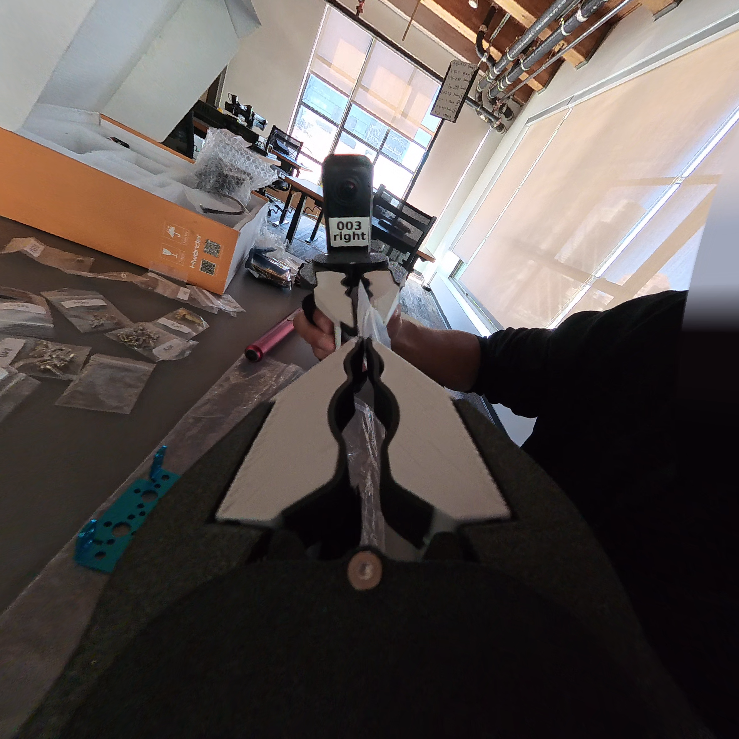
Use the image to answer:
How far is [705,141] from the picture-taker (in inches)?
73.97

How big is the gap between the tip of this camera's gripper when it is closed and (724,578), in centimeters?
28.4

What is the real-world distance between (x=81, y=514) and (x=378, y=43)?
6459 millimetres

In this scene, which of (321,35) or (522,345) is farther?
(321,35)

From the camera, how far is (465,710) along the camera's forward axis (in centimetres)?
3.8

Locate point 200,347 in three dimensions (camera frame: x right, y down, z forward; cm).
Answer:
(-16.8, -2.2, 30.8)

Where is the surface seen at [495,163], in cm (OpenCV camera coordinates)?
(198.5, -324.6, 488.3)

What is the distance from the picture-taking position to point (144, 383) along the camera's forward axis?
244mm

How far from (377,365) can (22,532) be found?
0.187 metres

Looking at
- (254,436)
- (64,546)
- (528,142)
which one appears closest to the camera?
(254,436)

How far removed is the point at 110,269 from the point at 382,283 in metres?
0.310

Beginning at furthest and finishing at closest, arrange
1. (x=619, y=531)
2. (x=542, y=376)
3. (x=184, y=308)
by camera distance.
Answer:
(x=542, y=376) > (x=184, y=308) > (x=619, y=531)

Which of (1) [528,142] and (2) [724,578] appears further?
(1) [528,142]

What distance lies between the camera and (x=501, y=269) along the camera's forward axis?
3.517 meters

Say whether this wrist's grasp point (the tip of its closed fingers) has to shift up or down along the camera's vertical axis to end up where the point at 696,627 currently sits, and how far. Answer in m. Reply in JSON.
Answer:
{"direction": "down", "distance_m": 0.184}

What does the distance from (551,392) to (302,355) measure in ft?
1.040

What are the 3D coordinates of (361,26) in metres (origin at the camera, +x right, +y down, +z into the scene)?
(-0.115, -4.759, 4.305)

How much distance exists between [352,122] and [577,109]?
3212mm

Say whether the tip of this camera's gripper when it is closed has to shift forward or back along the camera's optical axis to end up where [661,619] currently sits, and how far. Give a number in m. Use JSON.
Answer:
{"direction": "forward", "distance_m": 0.068}

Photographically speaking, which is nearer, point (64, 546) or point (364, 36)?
point (64, 546)

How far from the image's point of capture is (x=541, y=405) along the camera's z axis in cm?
40.9

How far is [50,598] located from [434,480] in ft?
0.597

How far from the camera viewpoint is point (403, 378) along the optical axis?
105mm

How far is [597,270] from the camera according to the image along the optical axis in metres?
2.283

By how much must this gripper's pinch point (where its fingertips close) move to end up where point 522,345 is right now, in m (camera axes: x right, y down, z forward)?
(0.206, -0.019, 0.265)

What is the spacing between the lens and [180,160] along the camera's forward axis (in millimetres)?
562

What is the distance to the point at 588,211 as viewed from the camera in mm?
2589
